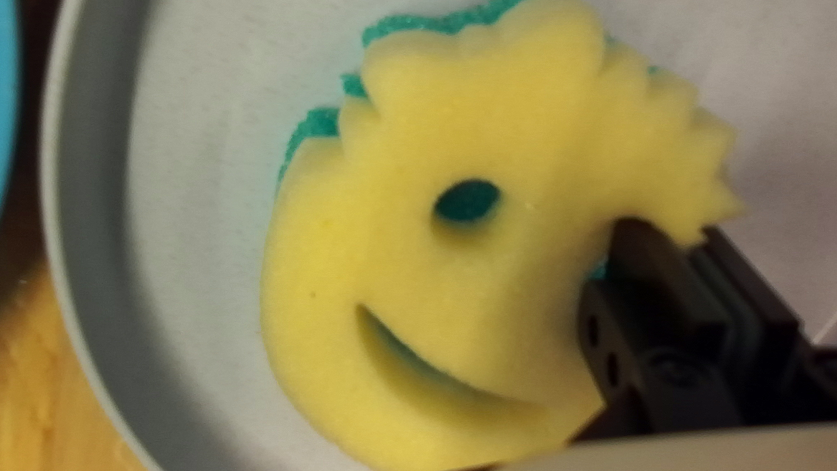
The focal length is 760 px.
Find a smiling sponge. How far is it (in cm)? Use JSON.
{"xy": [511, 134], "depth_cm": 13.7}
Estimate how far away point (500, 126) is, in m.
0.137
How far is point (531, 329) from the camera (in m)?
0.156
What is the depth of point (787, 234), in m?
0.220
